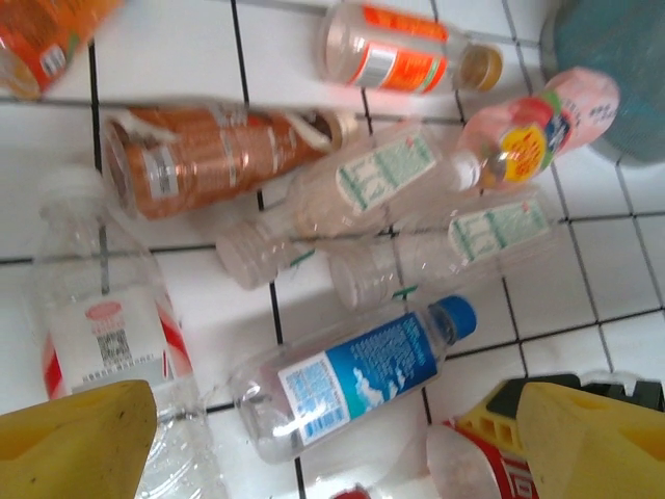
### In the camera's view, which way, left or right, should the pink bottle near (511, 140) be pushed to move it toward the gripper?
left

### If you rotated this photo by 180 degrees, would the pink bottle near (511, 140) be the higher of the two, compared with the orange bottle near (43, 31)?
yes

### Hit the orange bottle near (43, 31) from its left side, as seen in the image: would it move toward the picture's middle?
yes

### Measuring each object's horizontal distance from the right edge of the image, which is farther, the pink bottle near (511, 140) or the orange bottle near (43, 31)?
the orange bottle

